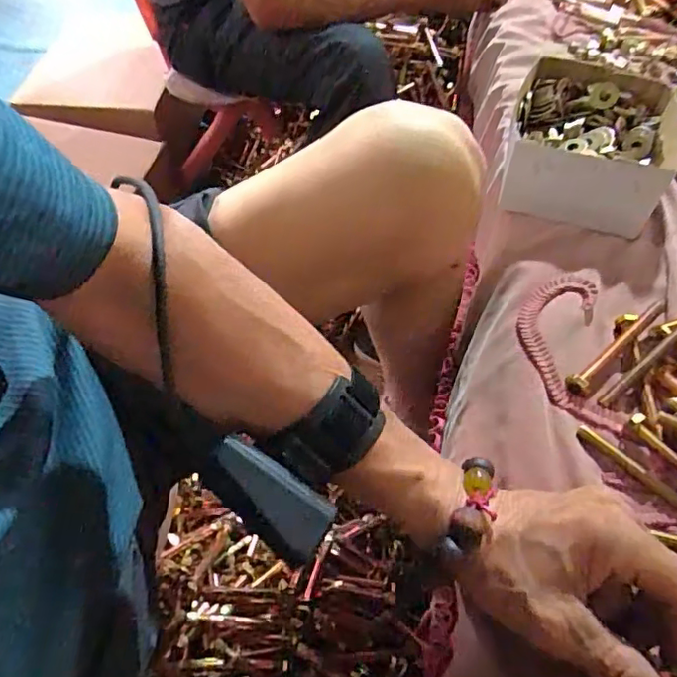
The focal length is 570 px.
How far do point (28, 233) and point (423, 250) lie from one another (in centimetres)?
25.1

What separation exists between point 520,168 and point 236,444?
35.3cm

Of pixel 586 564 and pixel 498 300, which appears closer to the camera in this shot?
pixel 586 564

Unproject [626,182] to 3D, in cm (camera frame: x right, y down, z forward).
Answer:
(23.4, -12.7, 46.1)

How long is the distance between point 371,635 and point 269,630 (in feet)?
0.365

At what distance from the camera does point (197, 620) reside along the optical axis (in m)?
0.581

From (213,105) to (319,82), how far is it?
0.246 meters

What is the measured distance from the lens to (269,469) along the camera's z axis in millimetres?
285

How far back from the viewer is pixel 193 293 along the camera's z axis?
0.893ft

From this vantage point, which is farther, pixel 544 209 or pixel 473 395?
pixel 544 209

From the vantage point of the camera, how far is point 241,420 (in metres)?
0.297

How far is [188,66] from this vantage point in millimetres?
1026

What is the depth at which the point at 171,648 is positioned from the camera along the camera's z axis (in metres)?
0.558

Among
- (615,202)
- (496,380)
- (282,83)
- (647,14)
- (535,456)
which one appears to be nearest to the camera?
(535,456)

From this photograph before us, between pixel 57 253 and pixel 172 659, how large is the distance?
469mm

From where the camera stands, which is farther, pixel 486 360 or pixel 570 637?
pixel 486 360

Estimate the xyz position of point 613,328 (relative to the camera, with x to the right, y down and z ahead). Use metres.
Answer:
(0.212, -0.008, 0.439)

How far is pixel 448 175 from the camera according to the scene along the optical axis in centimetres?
36.2

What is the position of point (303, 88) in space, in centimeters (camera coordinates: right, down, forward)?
(-5.9, -42.7, 97.5)

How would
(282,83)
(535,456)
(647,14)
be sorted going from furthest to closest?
(282,83) → (647,14) → (535,456)

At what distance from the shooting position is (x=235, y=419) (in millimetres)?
297

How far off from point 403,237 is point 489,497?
181 mm

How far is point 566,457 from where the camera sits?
0.376 meters
